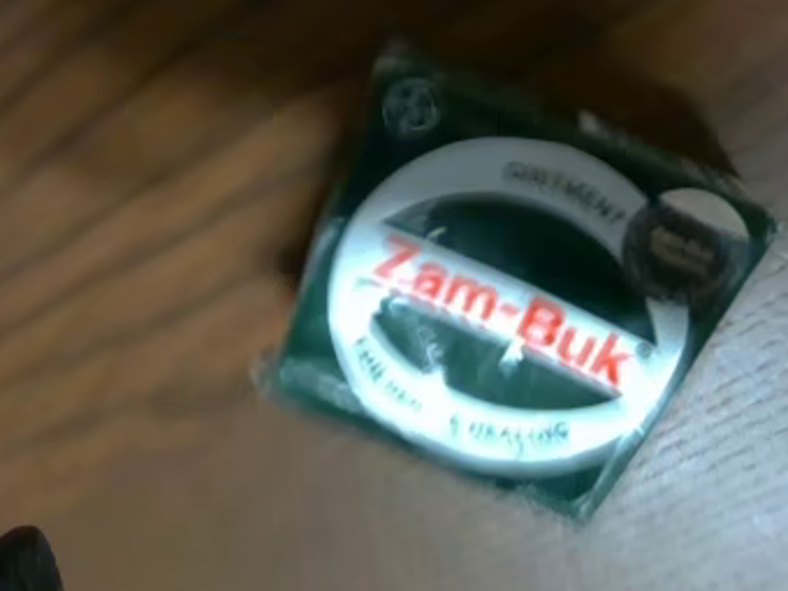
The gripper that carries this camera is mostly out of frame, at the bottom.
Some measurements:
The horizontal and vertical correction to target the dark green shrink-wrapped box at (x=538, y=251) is 2 cm to the right and 3 cm up.
